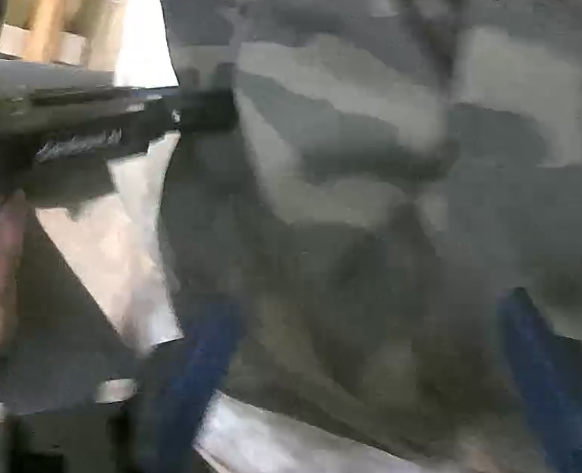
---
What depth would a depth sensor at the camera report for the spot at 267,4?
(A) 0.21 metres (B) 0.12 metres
(A) 0.21 metres
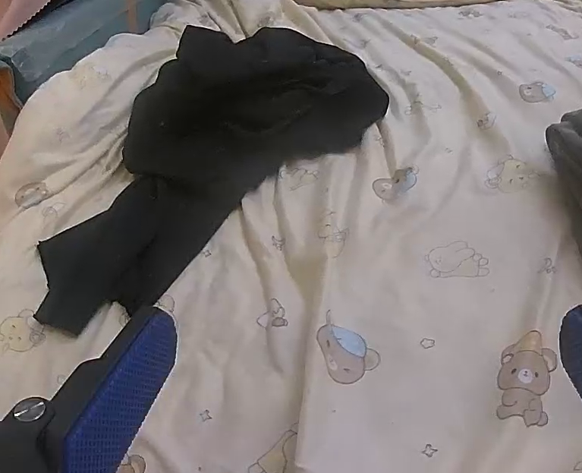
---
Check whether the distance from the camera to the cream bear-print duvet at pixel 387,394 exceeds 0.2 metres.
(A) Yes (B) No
(A) Yes
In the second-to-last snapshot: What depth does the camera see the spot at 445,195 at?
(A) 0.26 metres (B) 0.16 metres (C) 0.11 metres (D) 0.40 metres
(B) 0.16 metres
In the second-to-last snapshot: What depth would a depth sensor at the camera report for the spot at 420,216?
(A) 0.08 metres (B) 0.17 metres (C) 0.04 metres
(B) 0.17 metres
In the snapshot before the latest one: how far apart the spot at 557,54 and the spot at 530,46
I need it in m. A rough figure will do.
0.01 metres.
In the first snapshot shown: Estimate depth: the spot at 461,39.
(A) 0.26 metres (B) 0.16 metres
(B) 0.16 metres
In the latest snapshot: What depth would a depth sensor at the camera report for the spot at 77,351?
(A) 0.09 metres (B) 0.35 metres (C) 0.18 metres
(B) 0.35 metres
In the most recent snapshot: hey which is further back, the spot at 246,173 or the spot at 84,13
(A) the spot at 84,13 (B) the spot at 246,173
(A) the spot at 84,13
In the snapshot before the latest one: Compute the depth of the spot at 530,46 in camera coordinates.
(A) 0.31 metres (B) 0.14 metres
(B) 0.14 metres
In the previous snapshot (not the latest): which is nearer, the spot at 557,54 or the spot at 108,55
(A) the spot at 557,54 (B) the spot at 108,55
(A) the spot at 557,54
